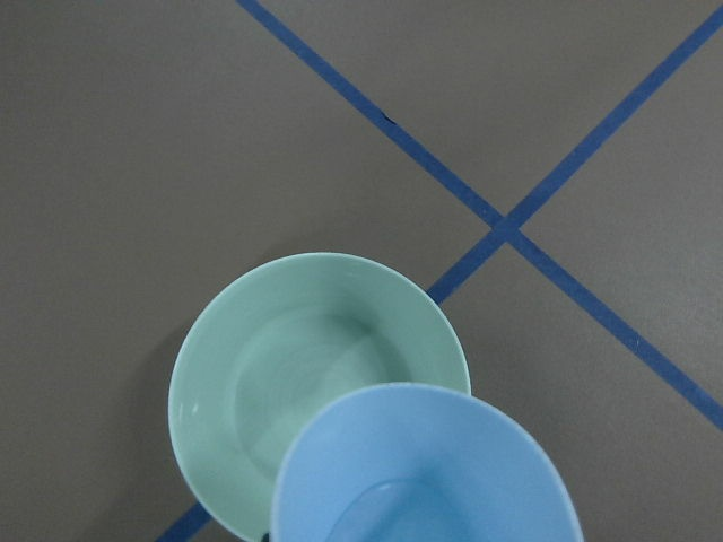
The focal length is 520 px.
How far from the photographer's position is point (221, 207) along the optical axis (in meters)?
0.28

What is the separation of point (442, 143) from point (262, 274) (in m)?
0.14

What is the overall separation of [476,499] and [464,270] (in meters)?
0.13

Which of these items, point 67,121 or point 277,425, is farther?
point 67,121

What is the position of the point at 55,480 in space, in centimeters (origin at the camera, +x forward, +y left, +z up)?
(23.5, 13.9, -9.6)

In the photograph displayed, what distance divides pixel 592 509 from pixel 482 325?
0.10 m

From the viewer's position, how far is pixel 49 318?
0.26m

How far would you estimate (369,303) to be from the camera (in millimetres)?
245

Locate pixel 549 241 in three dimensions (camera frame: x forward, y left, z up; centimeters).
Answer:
(28.2, -10.2, 1.5)

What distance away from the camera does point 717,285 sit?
275 millimetres

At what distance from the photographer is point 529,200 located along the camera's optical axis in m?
0.29

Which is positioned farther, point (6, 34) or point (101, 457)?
point (6, 34)

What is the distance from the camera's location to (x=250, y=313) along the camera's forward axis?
0.24 meters

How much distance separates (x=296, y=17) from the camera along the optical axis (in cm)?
33.4

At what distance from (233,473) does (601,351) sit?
18.5cm

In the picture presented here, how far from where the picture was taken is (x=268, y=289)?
0.23 meters

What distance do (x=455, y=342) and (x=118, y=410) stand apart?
0.16 m

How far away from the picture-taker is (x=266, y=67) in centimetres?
32.0

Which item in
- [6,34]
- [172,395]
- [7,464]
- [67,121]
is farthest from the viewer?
[6,34]

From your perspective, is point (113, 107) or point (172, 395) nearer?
point (172, 395)

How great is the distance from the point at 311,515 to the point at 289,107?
23.1 centimetres

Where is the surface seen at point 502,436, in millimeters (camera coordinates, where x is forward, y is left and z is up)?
(159, -43, -51)

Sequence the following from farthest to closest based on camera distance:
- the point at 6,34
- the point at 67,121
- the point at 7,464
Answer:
the point at 6,34, the point at 67,121, the point at 7,464
